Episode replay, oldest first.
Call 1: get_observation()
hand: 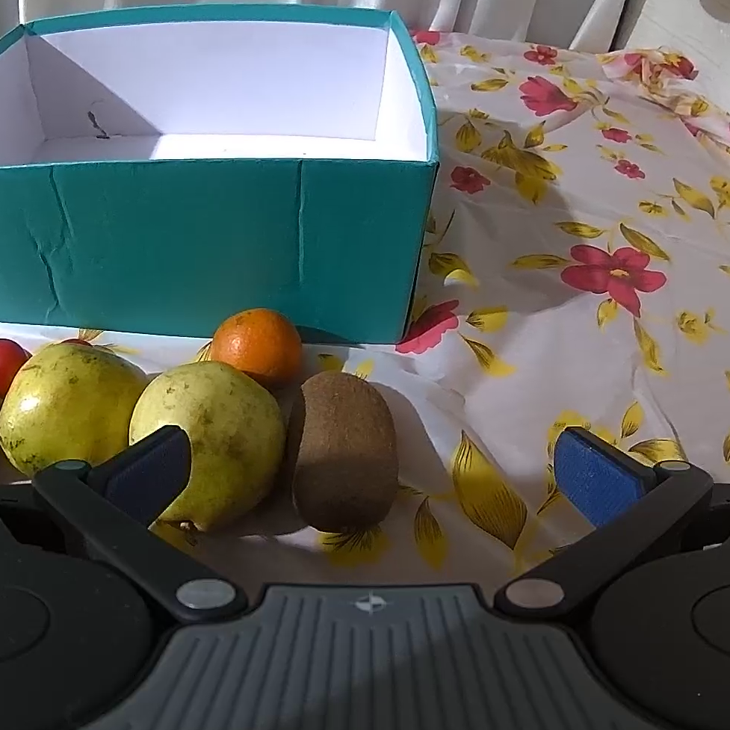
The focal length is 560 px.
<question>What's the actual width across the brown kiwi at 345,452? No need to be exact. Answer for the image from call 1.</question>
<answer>About 4 centimeters.</answer>
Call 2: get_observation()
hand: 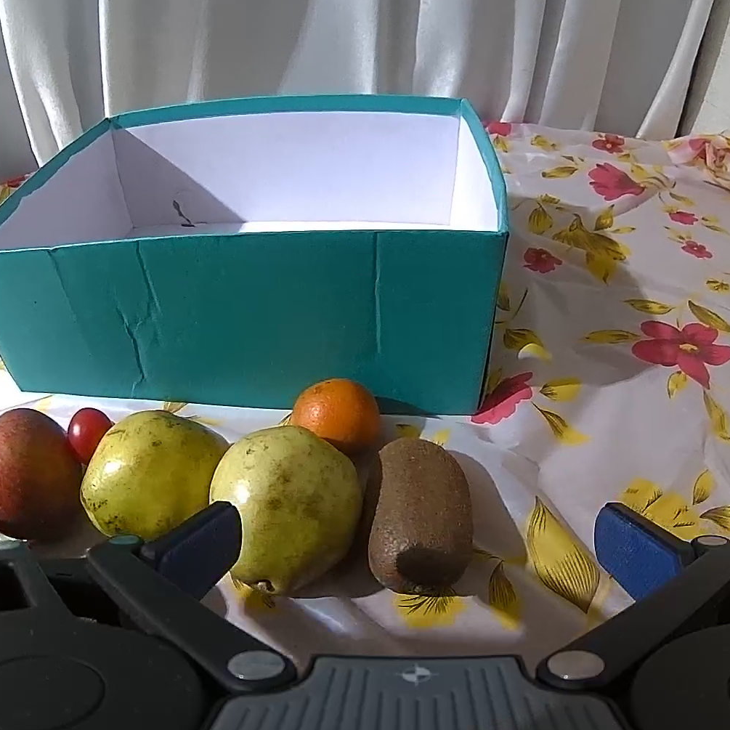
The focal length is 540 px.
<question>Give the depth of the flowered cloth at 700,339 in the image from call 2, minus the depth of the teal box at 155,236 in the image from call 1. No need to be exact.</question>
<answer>12 centimeters.</answer>
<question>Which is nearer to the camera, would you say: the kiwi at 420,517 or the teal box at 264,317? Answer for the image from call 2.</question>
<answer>The kiwi.</answer>
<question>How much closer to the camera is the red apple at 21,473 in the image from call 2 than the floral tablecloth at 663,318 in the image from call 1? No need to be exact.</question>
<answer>13 centimeters.</answer>
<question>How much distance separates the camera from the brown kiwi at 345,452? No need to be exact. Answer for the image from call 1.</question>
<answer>About 21 centimeters.</answer>
